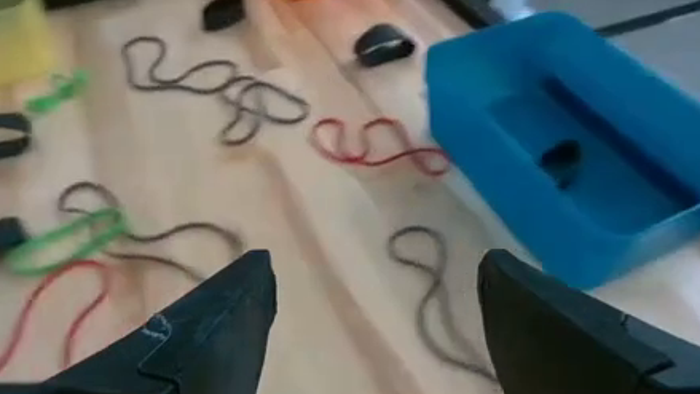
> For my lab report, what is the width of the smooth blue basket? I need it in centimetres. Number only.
18.8
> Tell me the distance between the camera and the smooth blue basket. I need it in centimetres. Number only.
41.9
